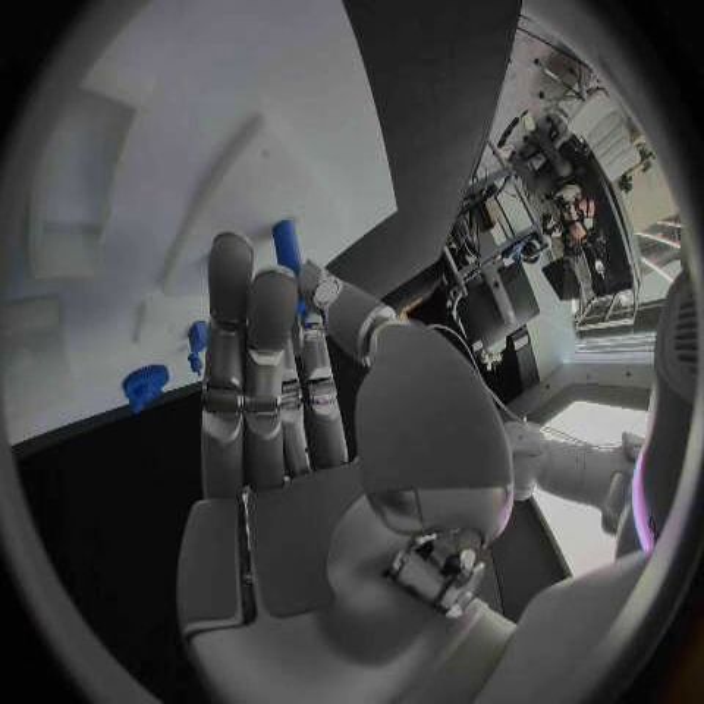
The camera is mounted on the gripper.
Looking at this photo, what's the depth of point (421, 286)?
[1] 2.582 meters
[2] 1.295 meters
[2] 1.295 meters
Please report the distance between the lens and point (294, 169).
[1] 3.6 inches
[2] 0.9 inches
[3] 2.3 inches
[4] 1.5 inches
[1] 3.6 inches
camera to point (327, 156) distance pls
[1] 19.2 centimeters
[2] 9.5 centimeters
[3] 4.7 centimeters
[2] 9.5 centimeters
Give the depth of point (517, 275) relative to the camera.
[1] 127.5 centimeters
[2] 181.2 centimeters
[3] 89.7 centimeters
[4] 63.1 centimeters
[3] 89.7 centimeters
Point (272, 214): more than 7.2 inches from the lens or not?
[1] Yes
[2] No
[2] No
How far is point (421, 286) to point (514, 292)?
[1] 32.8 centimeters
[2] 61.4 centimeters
[2] 61.4 centimeters
